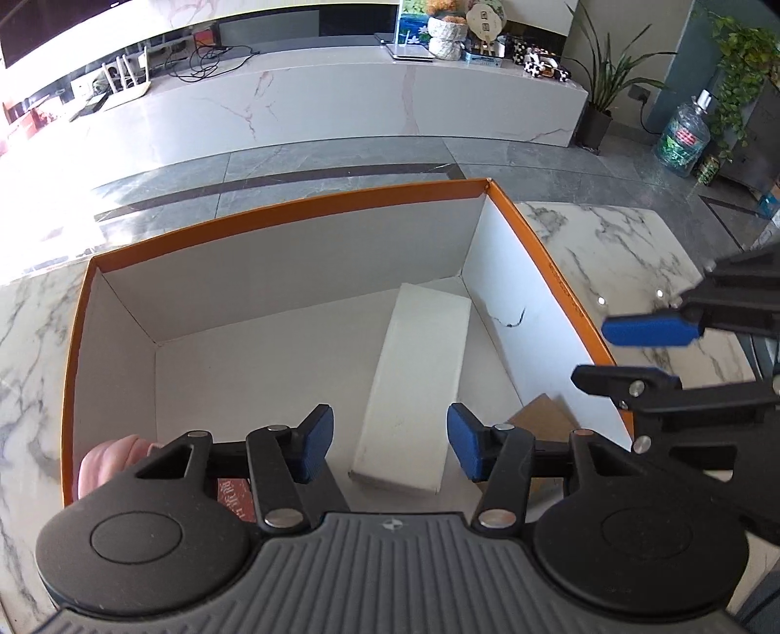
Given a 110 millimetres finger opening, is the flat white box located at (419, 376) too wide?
no
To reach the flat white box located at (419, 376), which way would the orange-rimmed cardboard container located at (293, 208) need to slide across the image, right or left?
right
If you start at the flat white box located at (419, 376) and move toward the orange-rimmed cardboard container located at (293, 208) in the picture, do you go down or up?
up
